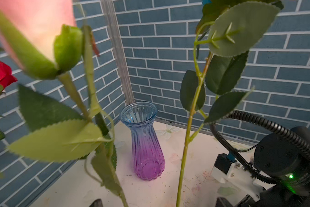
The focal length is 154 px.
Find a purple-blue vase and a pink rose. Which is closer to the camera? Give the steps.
Purple-blue vase: pixel (147, 146), depth ≈ 43.7 cm
Pink rose: pixel (23, 5), depth ≈ 7.5 cm
Depths: 7.5 < 43.7
Answer: pink rose
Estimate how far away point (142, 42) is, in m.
0.63
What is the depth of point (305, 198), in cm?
18.5
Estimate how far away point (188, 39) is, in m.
0.53
